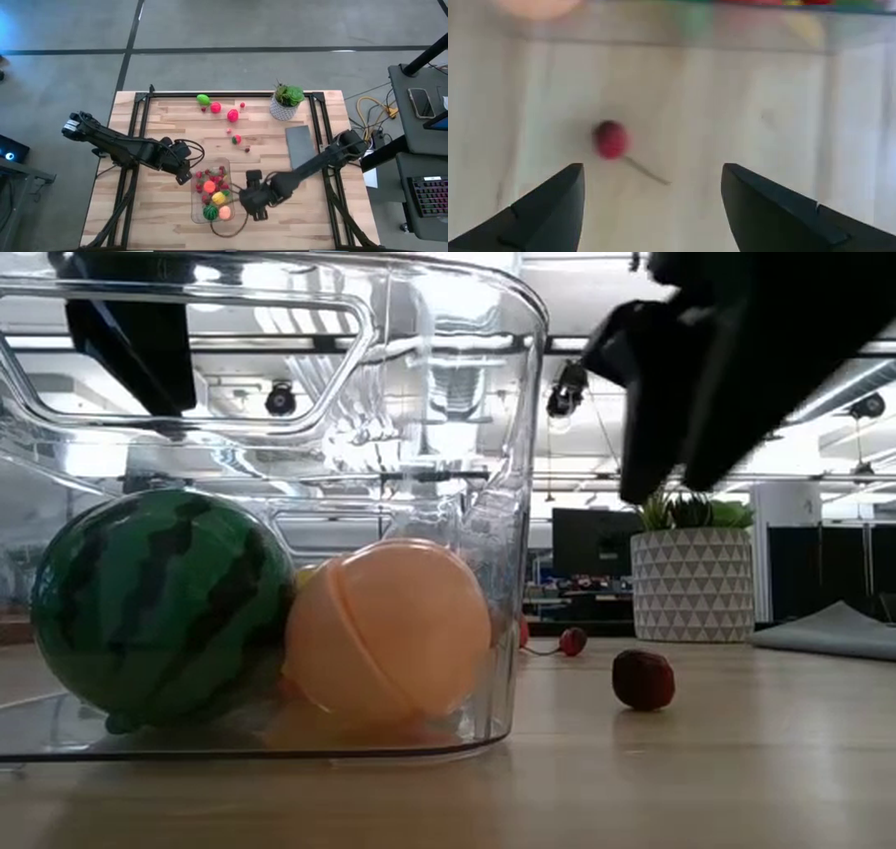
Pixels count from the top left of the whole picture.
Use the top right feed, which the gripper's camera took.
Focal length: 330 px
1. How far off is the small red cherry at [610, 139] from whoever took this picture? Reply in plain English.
In this image, the depth of the small red cherry at [610, 139] is roughly 6.6 inches.
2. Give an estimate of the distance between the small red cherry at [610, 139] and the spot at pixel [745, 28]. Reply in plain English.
distance from the small red cherry at [610, 139] to the spot at pixel [745, 28] is roughly 4.2 inches
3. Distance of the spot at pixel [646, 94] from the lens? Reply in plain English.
The spot at pixel [646, 94] sits 7.5 inches from the camera.
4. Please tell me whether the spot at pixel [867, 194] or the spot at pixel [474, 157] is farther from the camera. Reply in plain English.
Of the pair the spot at pixel [867, 194] and the spot at pixel [474, 157], the one farther out is the spot at pixel [867, 194].
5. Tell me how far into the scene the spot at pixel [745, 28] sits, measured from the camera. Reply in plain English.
In this image, the depth of the spot at pixel [745, 28] is roughly 8.1 inches.
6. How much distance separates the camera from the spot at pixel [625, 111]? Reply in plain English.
The camera is separated from the spot at pixel [625, 111] by 7.4 inches.
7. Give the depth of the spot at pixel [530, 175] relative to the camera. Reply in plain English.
The distance between the lens and the spot at pixel [530, 175] is 6.9 inches.
